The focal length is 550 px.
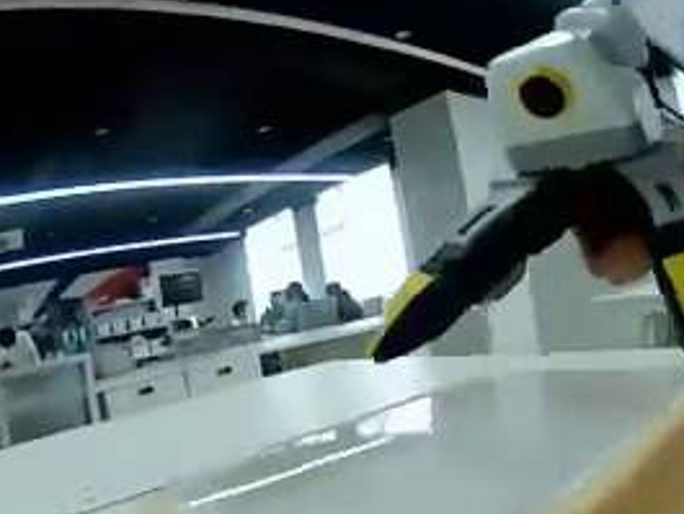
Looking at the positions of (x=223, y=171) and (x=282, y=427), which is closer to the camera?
(x=282, y=427)

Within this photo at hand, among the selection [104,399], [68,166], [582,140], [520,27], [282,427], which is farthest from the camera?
[68,166]

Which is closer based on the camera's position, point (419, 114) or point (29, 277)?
point (419, 114)

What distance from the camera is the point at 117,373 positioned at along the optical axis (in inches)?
113.69

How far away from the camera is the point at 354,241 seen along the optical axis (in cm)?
589.2

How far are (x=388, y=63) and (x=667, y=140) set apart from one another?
13.456ft

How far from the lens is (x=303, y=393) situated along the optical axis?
0.87 m

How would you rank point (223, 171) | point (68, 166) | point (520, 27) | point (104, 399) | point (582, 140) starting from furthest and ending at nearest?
1. point (223, 171)
2. point (68, 166)
3. point (520, 27)
4. point (104, 399)
5. point (582, 140)

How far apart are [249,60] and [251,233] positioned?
8.936 ft

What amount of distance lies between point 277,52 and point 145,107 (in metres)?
1.06

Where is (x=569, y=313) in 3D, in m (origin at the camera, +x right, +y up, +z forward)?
(2.141, -0.483, 4.836)

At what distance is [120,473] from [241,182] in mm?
5422

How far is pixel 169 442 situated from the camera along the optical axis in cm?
64.8

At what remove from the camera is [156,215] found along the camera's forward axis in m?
5.92

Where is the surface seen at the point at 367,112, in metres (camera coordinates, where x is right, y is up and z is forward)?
(0.215, 1.347, 4.940)

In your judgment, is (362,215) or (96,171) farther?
(362,215)

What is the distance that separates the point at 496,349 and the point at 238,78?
2.84 m

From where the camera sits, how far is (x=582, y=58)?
0.23 m

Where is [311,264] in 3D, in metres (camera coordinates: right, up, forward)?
(-0.331, -0.078, 5.855)

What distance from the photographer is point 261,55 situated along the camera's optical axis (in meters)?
3.60

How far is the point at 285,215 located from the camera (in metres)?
6.02

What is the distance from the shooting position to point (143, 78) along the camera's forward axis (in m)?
3.44

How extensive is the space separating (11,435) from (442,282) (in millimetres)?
2092
